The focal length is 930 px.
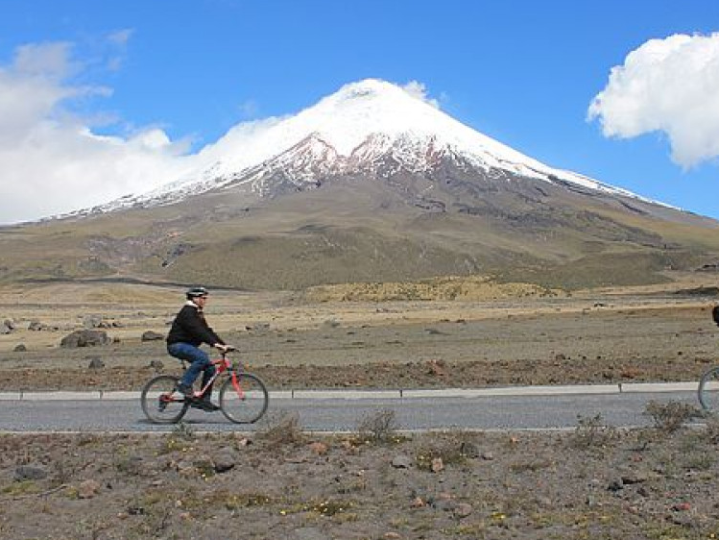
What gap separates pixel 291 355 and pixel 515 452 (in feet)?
68.6

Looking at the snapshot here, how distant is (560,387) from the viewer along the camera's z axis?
584 inches

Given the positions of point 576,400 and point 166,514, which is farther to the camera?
point 576,400

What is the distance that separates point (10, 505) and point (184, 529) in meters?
1.93

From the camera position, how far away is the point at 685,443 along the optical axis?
8.73 meters

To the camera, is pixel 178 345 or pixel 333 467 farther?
pixel 178 345

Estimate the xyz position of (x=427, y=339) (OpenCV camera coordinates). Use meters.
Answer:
(2.57, 2.63, 35.17)

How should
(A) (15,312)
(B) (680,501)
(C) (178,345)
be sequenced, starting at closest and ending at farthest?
(B) (680,501) < (C) (178,345) < (A) (15,312)

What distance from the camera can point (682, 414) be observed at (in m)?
9.81

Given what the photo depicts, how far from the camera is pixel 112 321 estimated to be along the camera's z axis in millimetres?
63130

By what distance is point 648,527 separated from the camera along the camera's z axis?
6742 mm

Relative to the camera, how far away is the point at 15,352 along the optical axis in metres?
36.2

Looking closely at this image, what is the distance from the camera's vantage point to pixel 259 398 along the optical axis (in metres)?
12.2

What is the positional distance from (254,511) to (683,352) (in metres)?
20.6

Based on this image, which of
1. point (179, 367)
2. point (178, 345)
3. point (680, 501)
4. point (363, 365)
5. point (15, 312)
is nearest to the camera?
point (680, 501)

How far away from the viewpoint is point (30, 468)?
9.19 meters

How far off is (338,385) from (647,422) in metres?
6.64

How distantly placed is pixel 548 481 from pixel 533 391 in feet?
22.3

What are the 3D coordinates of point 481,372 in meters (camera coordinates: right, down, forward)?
(2.33, 1.96, 17.80)

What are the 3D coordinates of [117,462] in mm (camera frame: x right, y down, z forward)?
(-2339, 1865, 9171)

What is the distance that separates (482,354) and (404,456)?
18885mm

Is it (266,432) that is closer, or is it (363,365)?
(266,432)

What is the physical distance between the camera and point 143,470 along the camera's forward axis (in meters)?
8.97
